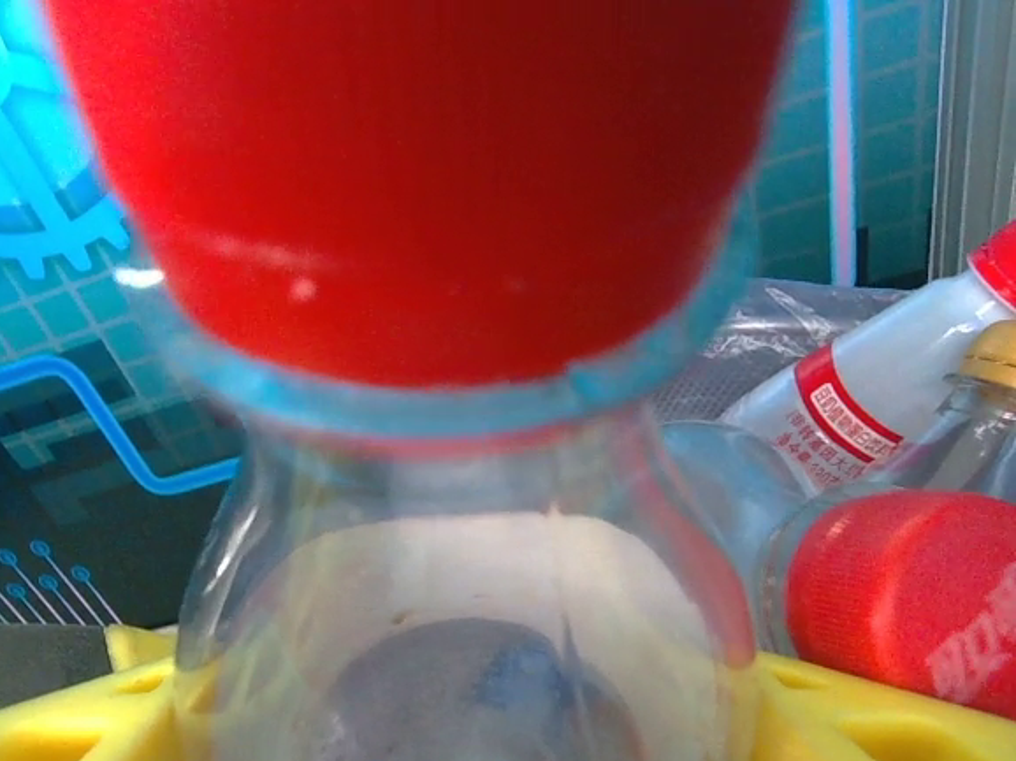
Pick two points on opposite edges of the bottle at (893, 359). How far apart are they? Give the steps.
Physical size ≈ 3.6 cm
Edges: (868, 320), (930, 416)
Size in pixels = √((930 - 868)² + (416 - 320)²) = 114 px
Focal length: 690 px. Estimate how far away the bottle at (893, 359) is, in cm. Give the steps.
Depth = focal length · physical size / size in pixels = 690 · 3.6 / 114 = 21.8 cm
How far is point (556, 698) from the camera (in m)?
0.065
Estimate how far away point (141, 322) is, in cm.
52.2
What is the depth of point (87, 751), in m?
0.070
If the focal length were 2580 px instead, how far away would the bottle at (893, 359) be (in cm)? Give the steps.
Depth = focal length · physical size / size in pixels = 2580 · 3.6 / 114 = 81.5 cm
